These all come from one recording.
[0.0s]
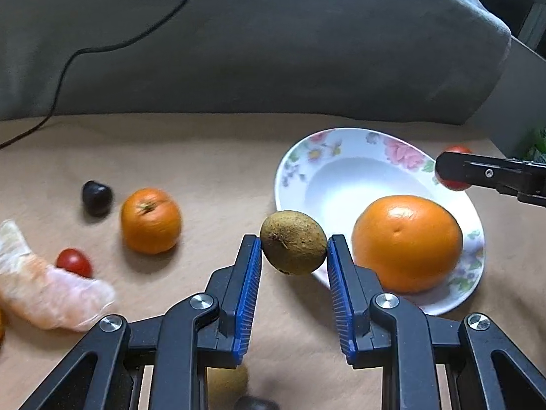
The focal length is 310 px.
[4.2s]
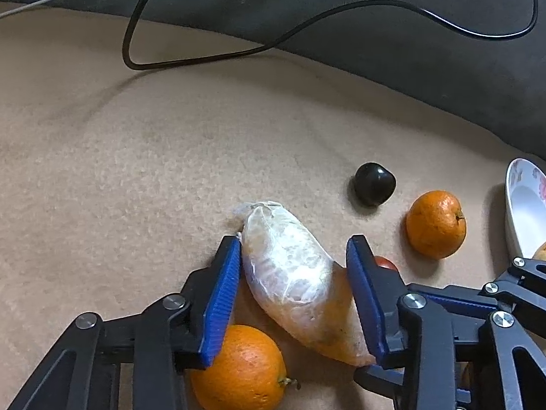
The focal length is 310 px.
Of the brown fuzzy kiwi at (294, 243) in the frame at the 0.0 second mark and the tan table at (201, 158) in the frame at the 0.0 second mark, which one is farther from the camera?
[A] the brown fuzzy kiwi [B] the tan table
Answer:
B
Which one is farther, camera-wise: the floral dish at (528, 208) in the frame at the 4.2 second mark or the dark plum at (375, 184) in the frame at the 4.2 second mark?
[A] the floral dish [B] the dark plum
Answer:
A
